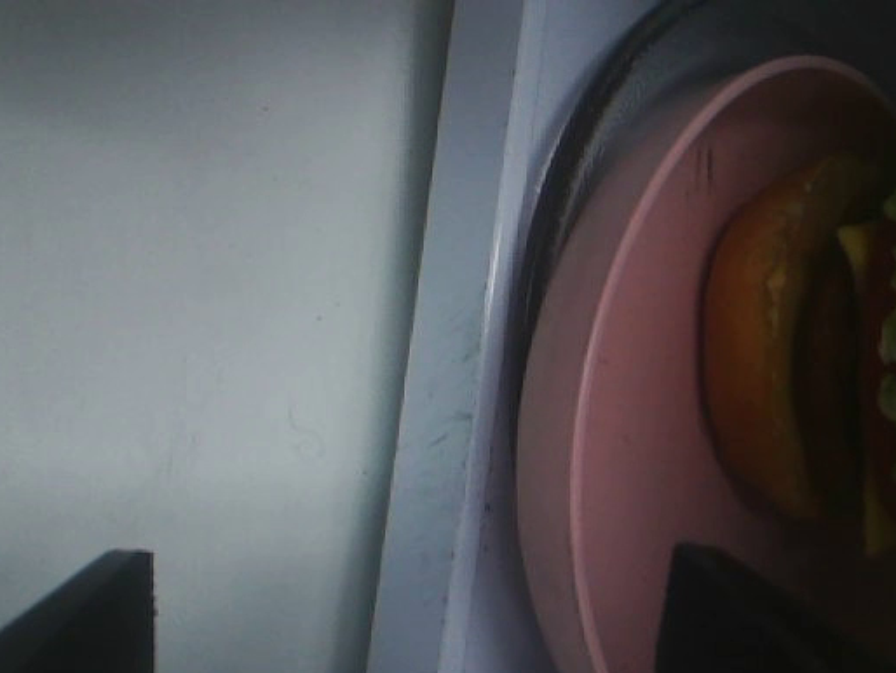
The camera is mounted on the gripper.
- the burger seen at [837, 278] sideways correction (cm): 12.0 right
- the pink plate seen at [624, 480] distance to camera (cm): 24.1
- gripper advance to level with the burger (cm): 13.1
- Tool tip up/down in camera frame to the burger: up
